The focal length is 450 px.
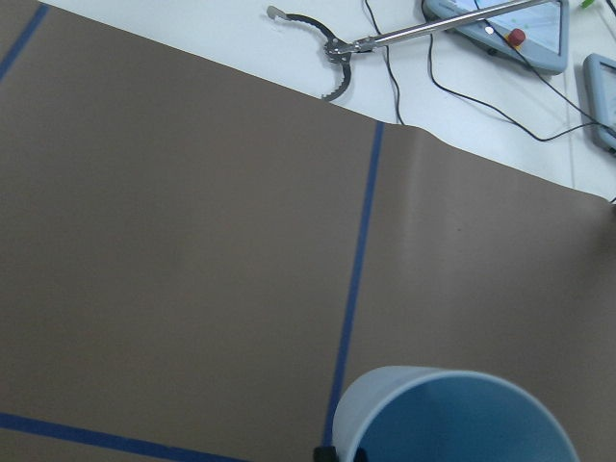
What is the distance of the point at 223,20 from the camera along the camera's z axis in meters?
0.68

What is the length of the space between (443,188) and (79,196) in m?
0.40

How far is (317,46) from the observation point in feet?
2.33

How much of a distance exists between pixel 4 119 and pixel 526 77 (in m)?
0.83

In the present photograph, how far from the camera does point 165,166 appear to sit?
0.45 m

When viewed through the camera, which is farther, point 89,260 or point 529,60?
point 529,60

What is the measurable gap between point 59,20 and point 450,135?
56.4 cm

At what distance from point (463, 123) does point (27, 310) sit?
2.189 feet

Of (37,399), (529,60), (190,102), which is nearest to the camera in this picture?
(37,399)

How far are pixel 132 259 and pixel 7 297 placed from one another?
10.1cm

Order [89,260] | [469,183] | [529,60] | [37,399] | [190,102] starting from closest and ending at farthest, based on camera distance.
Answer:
[37,399], [89,260], [190,102], [469,183], [529,60]

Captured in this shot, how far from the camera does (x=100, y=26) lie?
0.49m

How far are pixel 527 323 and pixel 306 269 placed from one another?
0.27m

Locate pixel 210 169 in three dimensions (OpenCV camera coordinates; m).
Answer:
(-0.102, -0.066, 0.464)

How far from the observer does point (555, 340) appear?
513 millimetres

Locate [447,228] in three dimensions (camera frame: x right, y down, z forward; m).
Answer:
(0.163, -0.006, 0.525)

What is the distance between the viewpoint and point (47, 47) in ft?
1.52

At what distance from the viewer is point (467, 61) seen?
0.81 m

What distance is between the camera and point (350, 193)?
504 millimetres

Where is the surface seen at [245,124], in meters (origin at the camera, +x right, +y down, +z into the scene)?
(-0.069, -0.121, 0.497)

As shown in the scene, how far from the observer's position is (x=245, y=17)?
0.69 m

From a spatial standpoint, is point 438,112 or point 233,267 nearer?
point 233,267
